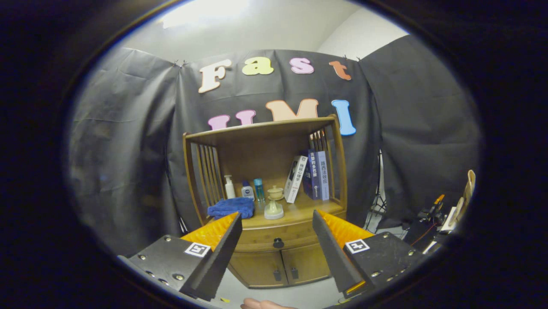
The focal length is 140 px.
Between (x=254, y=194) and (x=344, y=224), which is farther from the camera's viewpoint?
(x=254, y=194)

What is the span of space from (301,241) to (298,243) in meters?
0.016

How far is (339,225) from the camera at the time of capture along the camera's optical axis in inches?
4.13

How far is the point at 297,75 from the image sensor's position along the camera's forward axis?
0.902 metres

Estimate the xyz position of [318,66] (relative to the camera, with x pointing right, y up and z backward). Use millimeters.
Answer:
(368, 936, -924)

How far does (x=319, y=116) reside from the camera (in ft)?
2.948

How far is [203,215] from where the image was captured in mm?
442

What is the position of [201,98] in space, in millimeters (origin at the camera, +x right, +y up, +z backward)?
(-552, 518, -828)

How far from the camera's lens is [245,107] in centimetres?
85.9

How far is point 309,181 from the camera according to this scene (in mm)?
657

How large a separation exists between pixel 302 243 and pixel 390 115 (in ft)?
3.913

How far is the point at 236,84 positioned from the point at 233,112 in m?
0.270

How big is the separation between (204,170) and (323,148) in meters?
0.546

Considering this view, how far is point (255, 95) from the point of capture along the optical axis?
867 millimetres

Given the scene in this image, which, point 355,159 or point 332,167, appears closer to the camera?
point 332,167

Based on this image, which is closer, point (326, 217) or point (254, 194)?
point (326, 217)

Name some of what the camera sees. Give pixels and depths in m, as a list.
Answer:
- countertop [296, 210]: 0.539 m
- tripod [378, 199]: 1.035 m
- pale ceramic stand [274, 204]: 0.511 m
- wooden cabinet [265, 172]: 0.799 m
- small dark knob [278, 243]: 0.399 m
- folded blue cloth [231, 207]: 0.497 m

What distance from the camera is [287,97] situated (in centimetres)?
88.7
